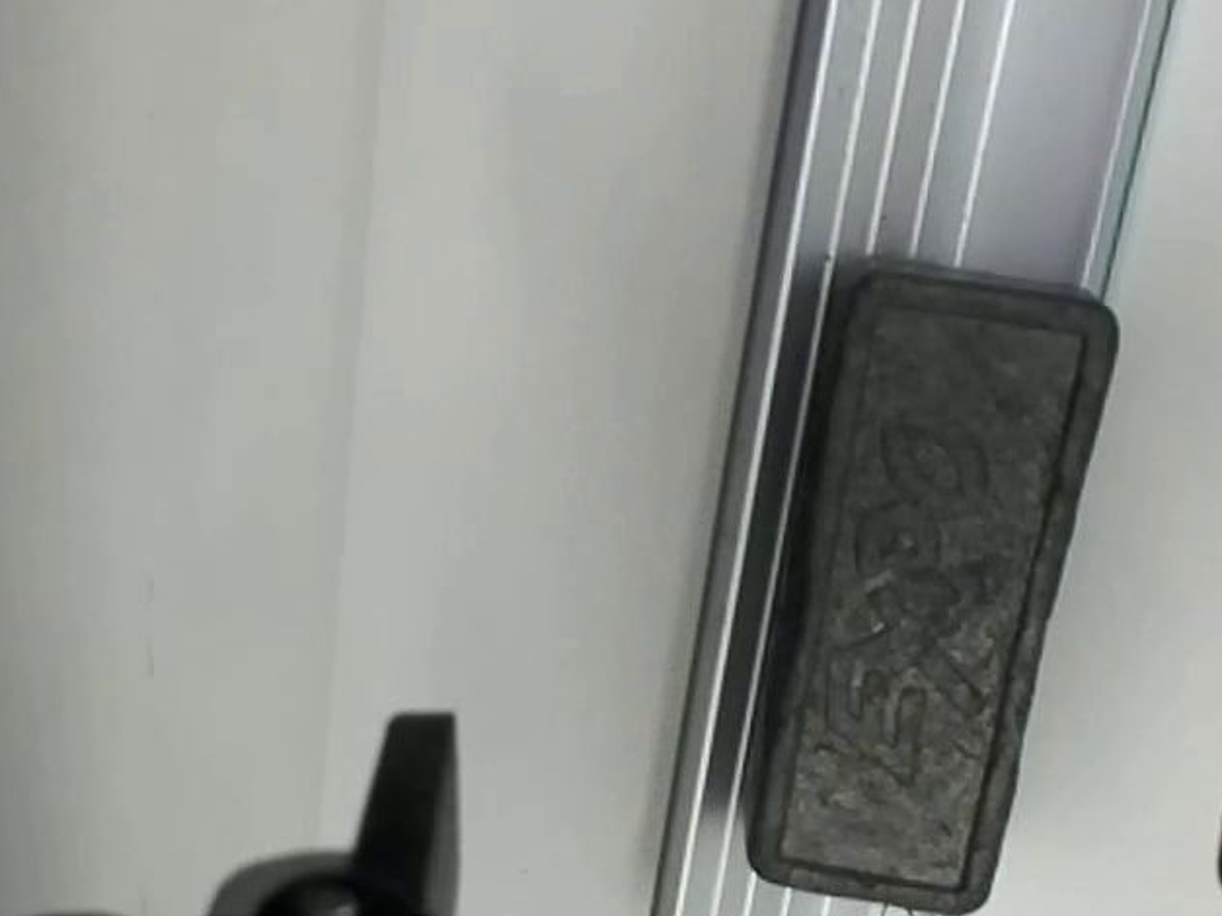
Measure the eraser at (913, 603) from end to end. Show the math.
Physical span ≈ 12.8 cm
Edge pixels: (850, 899), (983, 276)
Apparent span = √((983 − 850)² + (899 − 276)²) = 637 px
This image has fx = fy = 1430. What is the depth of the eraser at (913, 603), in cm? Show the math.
Depth = focal length × physical span ÷ apparent span = 1430 × 12.8 ÷ 637 = 28.7 cm
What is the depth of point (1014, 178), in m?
0.302
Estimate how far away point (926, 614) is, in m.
0.286
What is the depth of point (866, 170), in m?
0.289
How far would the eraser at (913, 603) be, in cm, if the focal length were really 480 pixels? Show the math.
Depth = focal length × physical span ÷ apparent span = 480 × 12.8 ÷ 637 = 9.6 cm
